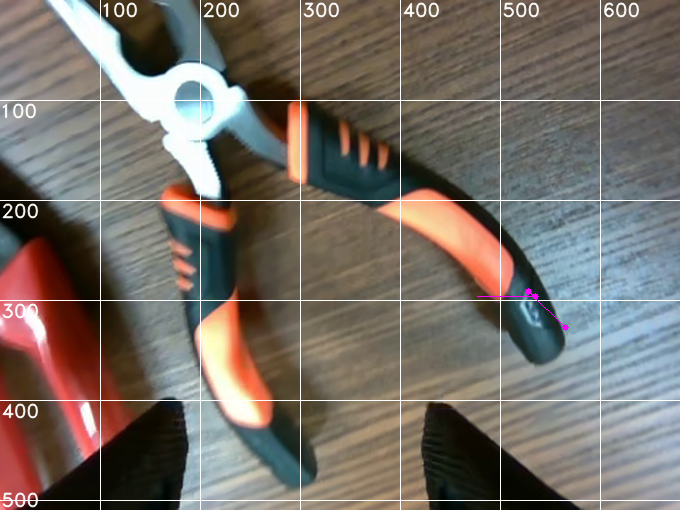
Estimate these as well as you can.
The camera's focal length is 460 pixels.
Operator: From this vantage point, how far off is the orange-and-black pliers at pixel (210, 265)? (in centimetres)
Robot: The camera is 10.5 centimeters from the orange-and-black pliers at pixel (210, 265).
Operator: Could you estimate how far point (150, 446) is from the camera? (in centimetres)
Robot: Maybe 7.2 centimeters.
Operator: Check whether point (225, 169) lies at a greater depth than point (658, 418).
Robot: No.
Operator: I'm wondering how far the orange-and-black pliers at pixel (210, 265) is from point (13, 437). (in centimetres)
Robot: About 8.2 centimeters, straight-line.
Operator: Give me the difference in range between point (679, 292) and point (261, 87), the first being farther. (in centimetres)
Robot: By about 2.7 centimeters.
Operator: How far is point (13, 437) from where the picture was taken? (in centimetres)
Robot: 12.3 centimeters, roughly.
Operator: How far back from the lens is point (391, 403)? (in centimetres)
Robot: Approximately 14.1 centimeters.
